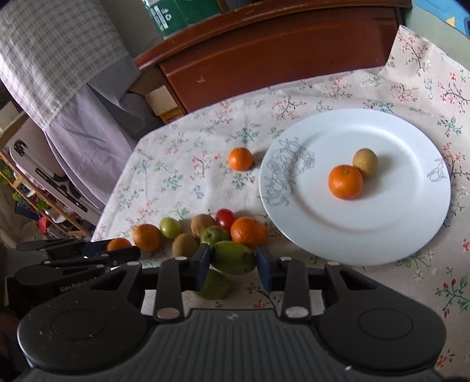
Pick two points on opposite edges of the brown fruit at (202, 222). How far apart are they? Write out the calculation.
Real size ≈ 2.4 cm
Edges: (191, 231), (210, 216)
Size in the image = √((210 - 191)² + (231 - 216)²) = 24 px
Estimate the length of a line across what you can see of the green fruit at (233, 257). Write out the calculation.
Real size ≈ 2.2 cm
Edges: (231, 274), (236, 242)
Size in the image = √((236 - 231)² + (274 - 242)²) = 32 px
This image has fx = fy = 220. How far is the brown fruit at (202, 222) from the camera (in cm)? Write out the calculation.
Distance from the camera = focal length · real size / size in the image = 220 · 2.4 / 24 = 22.0 cm
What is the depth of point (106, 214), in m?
0.332
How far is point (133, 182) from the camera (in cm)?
36.1
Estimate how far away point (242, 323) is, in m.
0.053
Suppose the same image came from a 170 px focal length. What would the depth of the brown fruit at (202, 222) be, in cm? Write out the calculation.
Distance from the camera = focal length · real size / size in the image = 170 · 2.4 / 24 = 17.0 cm
